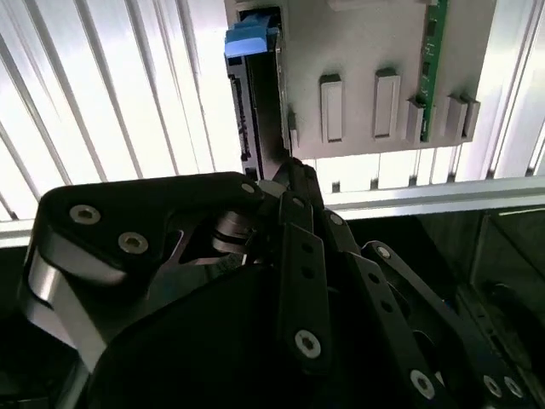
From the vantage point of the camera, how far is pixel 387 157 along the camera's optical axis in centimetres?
33.1

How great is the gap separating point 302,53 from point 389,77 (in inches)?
2.90

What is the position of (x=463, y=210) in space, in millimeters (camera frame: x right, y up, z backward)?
(207, -8, -361)

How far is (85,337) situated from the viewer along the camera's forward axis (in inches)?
2.71

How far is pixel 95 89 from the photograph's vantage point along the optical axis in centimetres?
29.8

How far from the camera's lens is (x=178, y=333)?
0.208 feet

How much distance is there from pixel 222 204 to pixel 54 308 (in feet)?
0.163

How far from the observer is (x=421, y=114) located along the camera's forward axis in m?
0.278

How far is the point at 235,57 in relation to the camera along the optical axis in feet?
0.458

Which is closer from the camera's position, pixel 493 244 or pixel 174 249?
pixel 174 249

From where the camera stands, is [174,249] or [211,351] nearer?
[211,351]

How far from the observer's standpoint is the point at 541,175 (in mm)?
341

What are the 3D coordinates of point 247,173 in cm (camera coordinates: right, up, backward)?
(-1.2, 1.5, -16.9)

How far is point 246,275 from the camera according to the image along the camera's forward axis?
85 millimetres

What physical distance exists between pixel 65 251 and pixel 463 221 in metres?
1.516

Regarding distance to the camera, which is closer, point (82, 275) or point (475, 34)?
point (82, 275)

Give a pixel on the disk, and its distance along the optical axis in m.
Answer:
(255, 111), 0.152 m

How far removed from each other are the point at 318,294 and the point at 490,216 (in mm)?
1444
